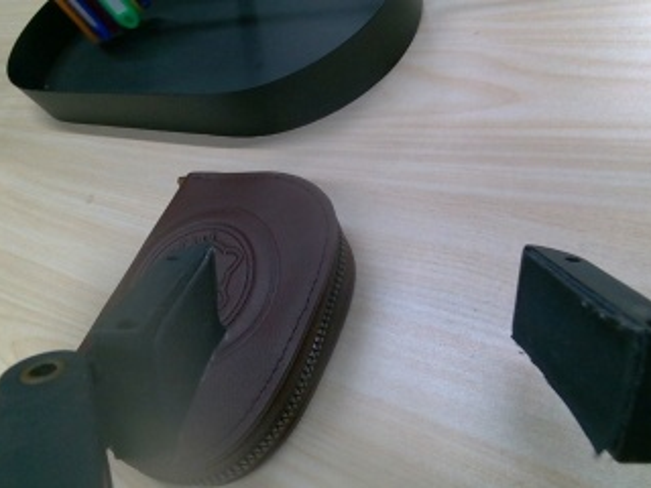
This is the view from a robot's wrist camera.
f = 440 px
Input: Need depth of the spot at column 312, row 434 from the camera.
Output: 14.2 cm
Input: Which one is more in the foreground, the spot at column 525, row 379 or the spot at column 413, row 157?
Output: The spot at column 525, row 379
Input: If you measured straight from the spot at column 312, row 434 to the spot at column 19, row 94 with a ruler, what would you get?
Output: 35.8 cm
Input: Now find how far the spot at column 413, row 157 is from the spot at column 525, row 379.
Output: 9.6 cm
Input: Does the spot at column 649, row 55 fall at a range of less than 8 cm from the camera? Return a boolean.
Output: False
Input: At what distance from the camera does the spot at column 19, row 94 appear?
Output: 34.5 cm
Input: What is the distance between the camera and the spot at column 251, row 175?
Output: 17.5 cm
